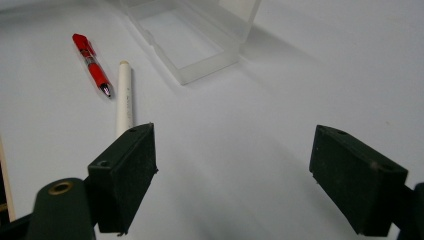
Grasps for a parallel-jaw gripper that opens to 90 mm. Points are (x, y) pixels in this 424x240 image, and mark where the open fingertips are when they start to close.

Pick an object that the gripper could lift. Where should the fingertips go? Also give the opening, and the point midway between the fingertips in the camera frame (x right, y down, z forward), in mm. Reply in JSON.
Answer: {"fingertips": [[78, 70], [107, 58]], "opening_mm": 33, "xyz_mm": [-134, -63, 243]}

